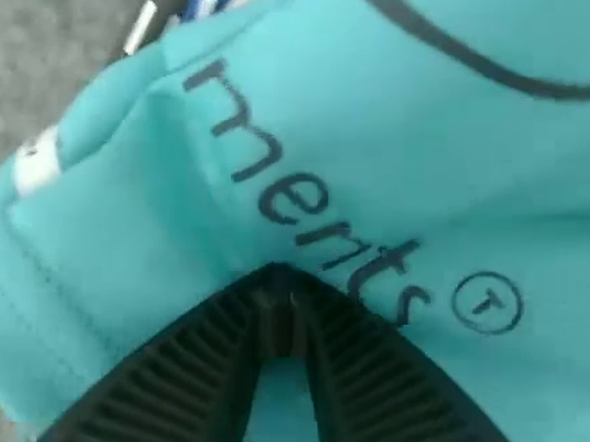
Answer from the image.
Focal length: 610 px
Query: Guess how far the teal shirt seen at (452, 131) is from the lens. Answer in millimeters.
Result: The teal shirt seen at (452, 131) sits about 114 mm away.
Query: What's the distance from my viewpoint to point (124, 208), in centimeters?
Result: Close to 12.5 cm.
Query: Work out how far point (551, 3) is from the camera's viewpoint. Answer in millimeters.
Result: It's about 100 mm away.
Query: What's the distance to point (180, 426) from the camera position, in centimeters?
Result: Estimated at 8.9 cm.
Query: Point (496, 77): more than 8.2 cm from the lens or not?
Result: yes
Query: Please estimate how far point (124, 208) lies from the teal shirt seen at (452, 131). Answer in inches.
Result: Estimated: 2.6 in.
